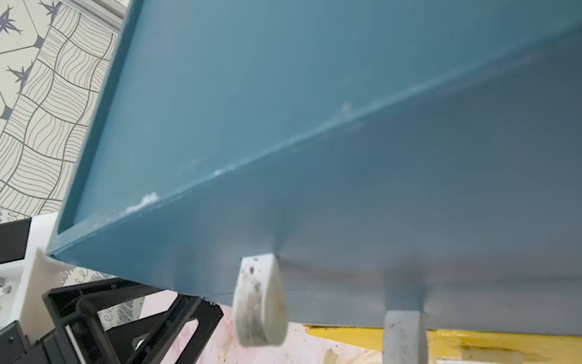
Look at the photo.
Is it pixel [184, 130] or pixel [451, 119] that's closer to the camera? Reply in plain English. Looking at pixel [184, 130] and pixel [451, 119], the camera sits closer to pixel [451, 119].
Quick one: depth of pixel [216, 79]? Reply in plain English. The distance from the camera to pixel [216, 79] comes out to 81 millimetres.
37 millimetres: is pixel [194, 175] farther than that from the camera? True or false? true
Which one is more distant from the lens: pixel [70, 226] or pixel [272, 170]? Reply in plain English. Of pixel [70, 226] and pixel [272, 170], the one farther from the camera is pixel [70, 226].
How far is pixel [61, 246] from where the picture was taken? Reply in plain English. The camera sees pixel [61, 246] at a depth of 121 millimetres.
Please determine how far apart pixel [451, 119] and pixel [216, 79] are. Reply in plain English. The segment joining pixel [451, 119] and pixel [216, 79] has a length of 50 millimetres.
